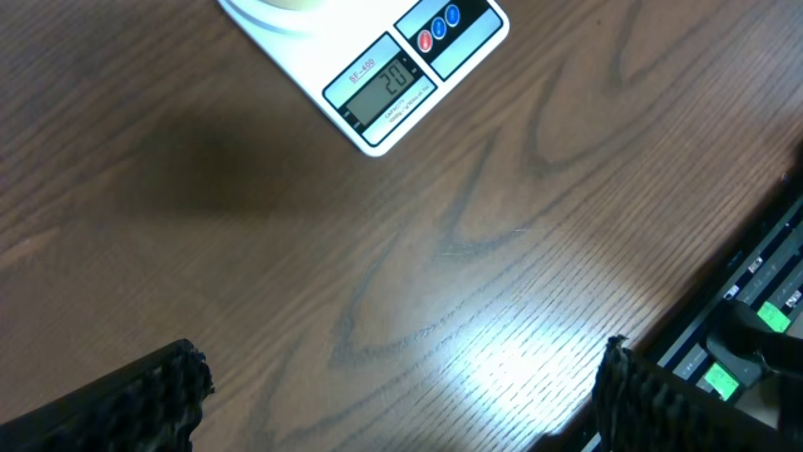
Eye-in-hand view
Wrist-cam up/down from the gripper's centerline toward the scale seen at (378,55) - Up.
Wrist-cam up/down from the gripper's centerline toward the green label seen at (718,377) - Down.
forward distance from the jaw tips along the gripper's axis to the green label seen at (718,377) - 16 centimetres.
L/R of the green label seen at (718,377) w.r.t. gripper - Right.
forward reach from the jaw tips to the scale seen at (378,55) - 25 centimetres.
the scale seen at (378,55) lateral side relative to the gripper - Left.
